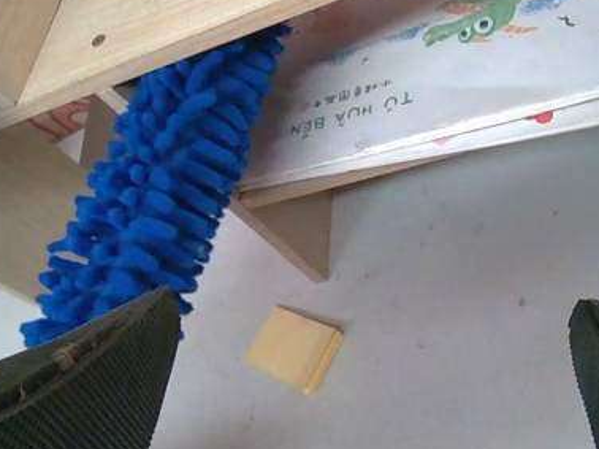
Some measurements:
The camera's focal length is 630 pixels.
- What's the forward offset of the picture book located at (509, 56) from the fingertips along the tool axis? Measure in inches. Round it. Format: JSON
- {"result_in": 9}
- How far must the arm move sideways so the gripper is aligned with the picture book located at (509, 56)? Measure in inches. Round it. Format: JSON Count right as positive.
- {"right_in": 3}
